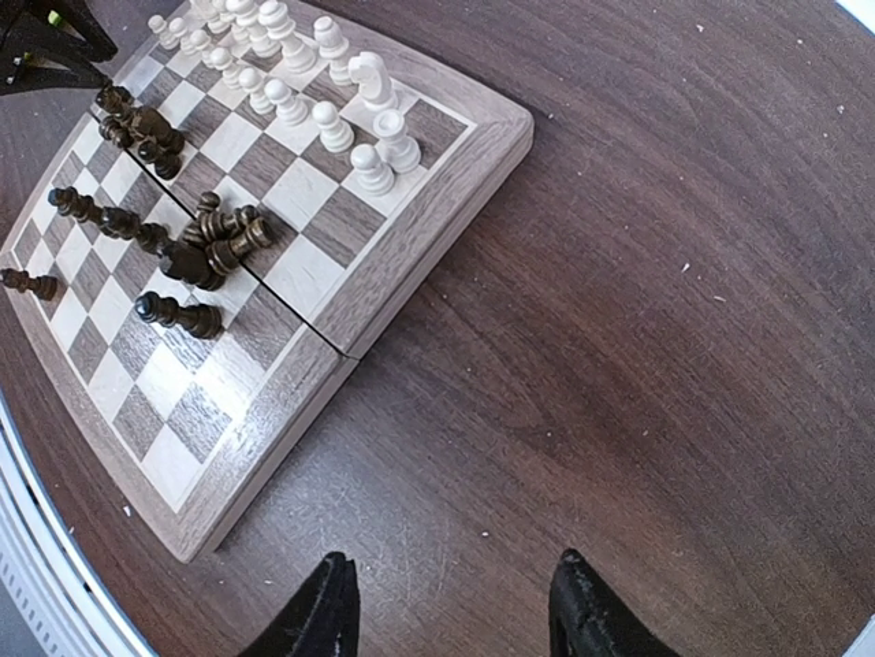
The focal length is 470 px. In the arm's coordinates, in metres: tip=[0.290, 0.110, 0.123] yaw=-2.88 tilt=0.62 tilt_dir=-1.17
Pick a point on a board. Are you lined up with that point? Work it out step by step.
Board: at (189, 420)
Spot straight below the gripper: (476, 492)
Offset right in the image ≈ -0.137 m
Offset up in the image ≈ 0.030 m
Image right, in the arm's axes = (cos(yaw), sin(yaw)) = (cos(-2.88), sin(-2.88)) = (-0.966, -0.259)
Image up, in the arm's axes = (-sin(yaw), cos(yaw)) = (0.259, -0.966)
Move = offset right · image right + offset up · image up = -0.137 · (-0.966, -0.259) + 0.030 · (0.259, -0.966) = (0.140, 0.007) m
Goal = tip + move = (0.290, 0.110) + (0.140, 0.007) = (0.430, 0.117) m
Distance to move = √(0.140² + 0.007²) = 0.140 m
Lined up (within 0.02 m)? 0.140 ≥ 0.02, so no
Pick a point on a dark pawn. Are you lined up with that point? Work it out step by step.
Dark pawn: at (201, 320)
Spot straight below the gripper: (476, 492)
Offset right in the image ≈ -0.121 m
Offset up in the image ≈ 0.077 m
Image right, in the arm's axes = (cos(yaw), sin(yaw)) = (cos(-2.88), sin(-2.88)) = (-0.966, -0.259)
Image up, in the arm's axes = (-sin(yaw), cos(yaw)) = (0.259, -0.966)
Move = offset right · image right + offset up · image up = -0.121 · (-0.966, -0.259) + 0.077 · (0.259, -0.966) = (0.137, -0.043) m
Goal = tip + move = (0.290, 0.110) + (0.137, -0.043) = (0.427, 0.067) m
Distance to move = √(0.137² + (-0.043)²) = 0.144 m
Lined up (within 0.02 m)? 0.144 ≥ 0.02, so no
